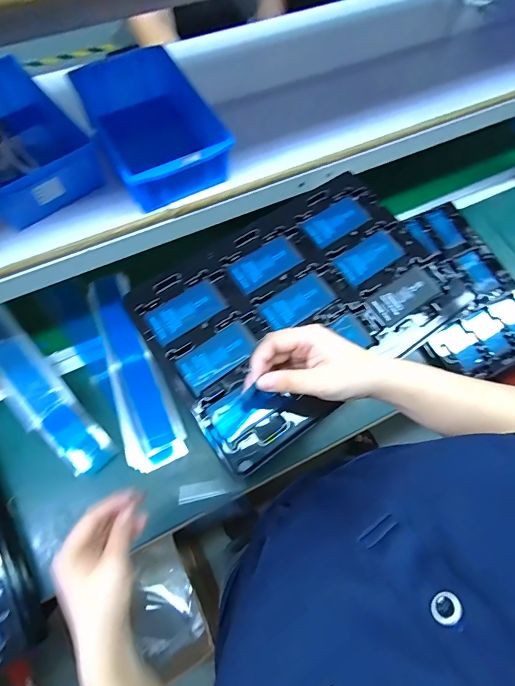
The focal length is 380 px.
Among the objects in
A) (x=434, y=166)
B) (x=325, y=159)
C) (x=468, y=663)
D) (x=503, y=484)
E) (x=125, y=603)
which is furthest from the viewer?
(x=434, y=166)

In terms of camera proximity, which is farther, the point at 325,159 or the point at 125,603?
the point at 325,159

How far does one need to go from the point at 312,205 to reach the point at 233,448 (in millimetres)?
305

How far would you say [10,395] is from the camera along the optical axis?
0.574 m

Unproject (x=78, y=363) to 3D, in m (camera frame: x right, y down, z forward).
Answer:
(-0.294, 0.034, 0.624)

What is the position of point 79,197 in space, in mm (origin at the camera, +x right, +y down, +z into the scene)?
(-219, -179, 467)

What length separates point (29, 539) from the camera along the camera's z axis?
0.562 metres

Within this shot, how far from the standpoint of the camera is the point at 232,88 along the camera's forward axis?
2.167 ft

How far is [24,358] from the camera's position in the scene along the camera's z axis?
604mm

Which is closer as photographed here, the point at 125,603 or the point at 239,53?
the point at 125,603

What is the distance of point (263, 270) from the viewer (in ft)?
1.451

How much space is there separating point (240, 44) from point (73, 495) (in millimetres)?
765

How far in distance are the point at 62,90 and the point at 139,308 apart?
11.26 inches

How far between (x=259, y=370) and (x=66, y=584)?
24.9cm

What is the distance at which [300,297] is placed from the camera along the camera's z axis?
436 mm

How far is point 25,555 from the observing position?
538mm

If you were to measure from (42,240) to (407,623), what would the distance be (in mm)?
498

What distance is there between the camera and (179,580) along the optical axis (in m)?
1.058

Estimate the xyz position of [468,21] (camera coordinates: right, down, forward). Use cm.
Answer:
(37.6, -57.4, 67.9)

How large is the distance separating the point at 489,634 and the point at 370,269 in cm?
36.6

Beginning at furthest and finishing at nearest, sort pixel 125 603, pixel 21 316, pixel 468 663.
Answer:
pixel 21 316 → pixel 125 603 → pixel 468 663

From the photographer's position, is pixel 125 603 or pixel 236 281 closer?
pixel 125 603

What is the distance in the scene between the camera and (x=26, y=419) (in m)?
0.570
